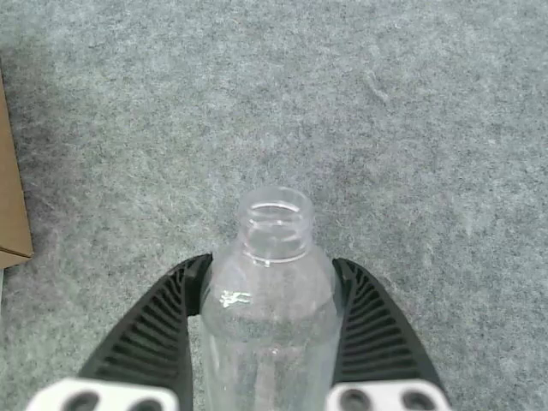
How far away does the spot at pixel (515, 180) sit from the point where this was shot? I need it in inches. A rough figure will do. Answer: 10 inches or so.
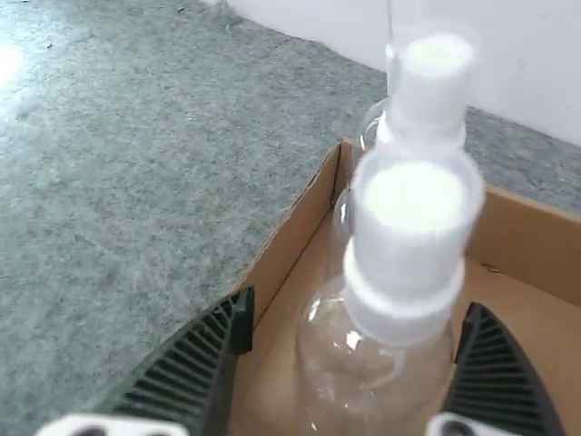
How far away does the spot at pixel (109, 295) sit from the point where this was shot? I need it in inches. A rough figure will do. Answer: 8 inches or so.
